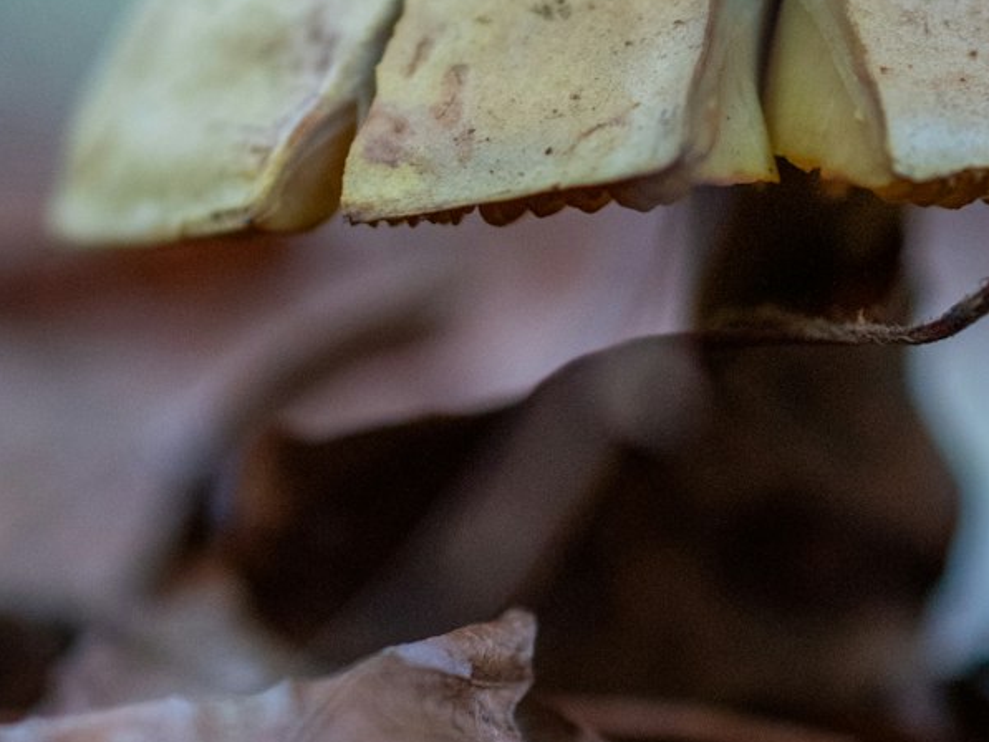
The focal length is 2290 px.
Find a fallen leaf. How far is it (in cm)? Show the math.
Pixel: (623, 529)
Opposite edges: (191, 522), (951, 529)
Apparent span = sqrt((951 - 191)^2 + (529 - 522)^2) = 760 px
True span ≈ 4.9 cm
Depth = focal length * true span / apparent span = 2290 * 4.9 / 760 = 14.8 cm
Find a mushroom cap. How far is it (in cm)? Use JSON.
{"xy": [741, 7], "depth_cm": 11.8}
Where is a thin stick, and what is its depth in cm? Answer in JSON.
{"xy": [958, 310], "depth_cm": 11.9}
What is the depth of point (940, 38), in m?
0.114
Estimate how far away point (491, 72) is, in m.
0.115
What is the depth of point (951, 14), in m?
0.115
